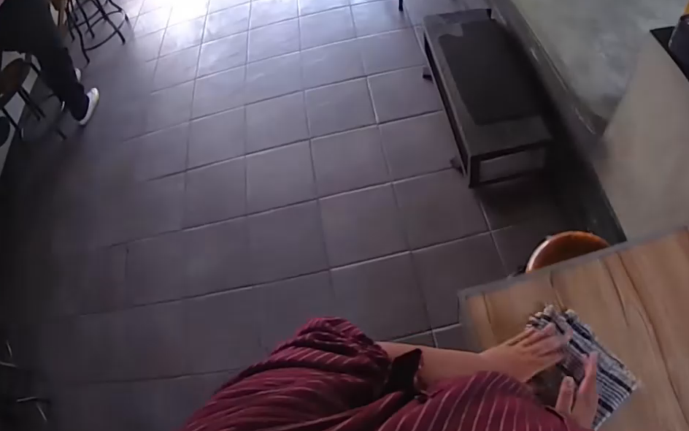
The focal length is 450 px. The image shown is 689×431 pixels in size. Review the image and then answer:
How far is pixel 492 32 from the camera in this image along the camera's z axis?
69.19 inches

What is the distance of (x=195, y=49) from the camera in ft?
8.06

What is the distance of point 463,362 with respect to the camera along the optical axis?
0.54 metres

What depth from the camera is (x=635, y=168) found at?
1047 millimetres

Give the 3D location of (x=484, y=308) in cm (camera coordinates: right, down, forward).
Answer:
(21.9, 15.3, 68.4)

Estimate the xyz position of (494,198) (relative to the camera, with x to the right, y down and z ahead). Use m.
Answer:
(0.578, -0.063, 1.662)

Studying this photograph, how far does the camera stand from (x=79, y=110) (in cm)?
230.7

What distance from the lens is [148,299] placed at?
5.462 feet

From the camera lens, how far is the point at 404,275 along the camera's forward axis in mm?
1550

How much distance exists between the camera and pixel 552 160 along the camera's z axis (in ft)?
5.17

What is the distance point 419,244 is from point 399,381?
1.30m

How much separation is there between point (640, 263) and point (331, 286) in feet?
3.55

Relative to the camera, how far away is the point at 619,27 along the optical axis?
1.47m

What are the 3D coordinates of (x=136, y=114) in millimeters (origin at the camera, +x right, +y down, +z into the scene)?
(-1188, -516, 2275)
